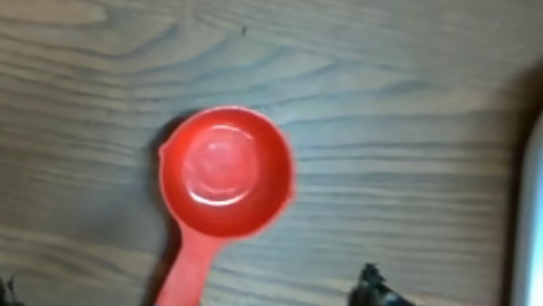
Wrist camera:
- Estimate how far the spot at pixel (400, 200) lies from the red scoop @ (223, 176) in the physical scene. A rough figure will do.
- 10cm
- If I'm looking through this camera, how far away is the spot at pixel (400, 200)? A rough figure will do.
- 30cm
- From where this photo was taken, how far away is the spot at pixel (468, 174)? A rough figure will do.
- 32cm
